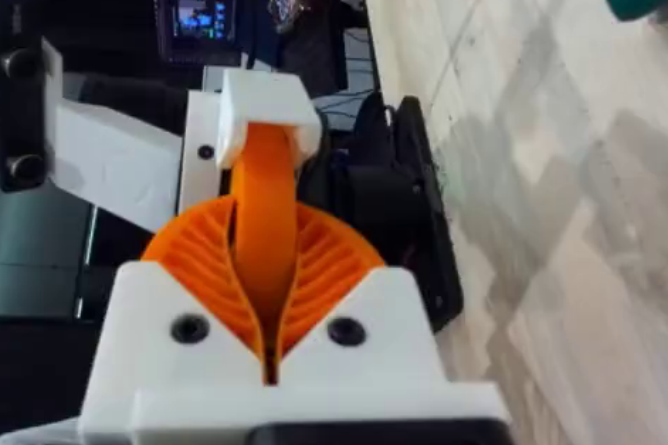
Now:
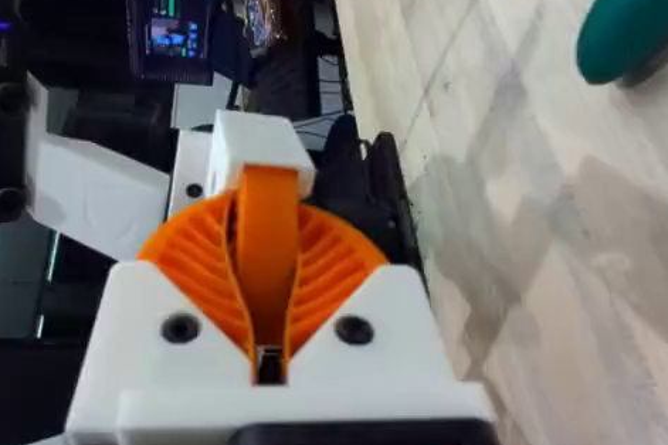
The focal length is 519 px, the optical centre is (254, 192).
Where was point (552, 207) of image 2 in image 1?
[581, 160]
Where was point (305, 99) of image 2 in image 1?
[332, 75]
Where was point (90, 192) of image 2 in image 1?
[102, 154]
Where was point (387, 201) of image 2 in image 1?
[412, 166]
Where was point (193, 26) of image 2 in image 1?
[220, 6]
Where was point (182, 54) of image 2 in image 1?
[209, 36]
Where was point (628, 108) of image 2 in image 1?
[662, 43]
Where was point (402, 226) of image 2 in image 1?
[427, 190]
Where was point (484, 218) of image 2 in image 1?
[510, 177]
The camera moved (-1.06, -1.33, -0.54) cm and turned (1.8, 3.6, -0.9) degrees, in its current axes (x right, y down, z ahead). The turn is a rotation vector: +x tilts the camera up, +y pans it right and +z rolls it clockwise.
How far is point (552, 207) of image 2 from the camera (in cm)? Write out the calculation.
Same point in image 1: (581, 160)
Lens distortion: small
Corrected for the turn = (581, 160) rotated by (-1.8, -3.6, 0.9) degrees = (537, 182)
Shift in y = 182 - 207 = -25 px
Pixels from centre = 182 - 192 = -10 px
Depth = (focal length · move down - pixels from centre · move ahead) / shift = (519 · (-1.33) - (-10) · (-0.54)) / (-25) = (-690.27 - 5.4) / (-25) = -695.67 / (-25) = 27.8 cm
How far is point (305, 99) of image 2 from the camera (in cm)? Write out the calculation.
Same point in image 1: (332, 75)
Lens distortion: small
Corrected for the turn = (332, 75) rotated by (-1.8, -3.6, 0.9) degrees = (300, 94)
Shift in x = 300 - 305 = -5 px, too small to triangulate
Depth by eye ≈ 93.0 cm
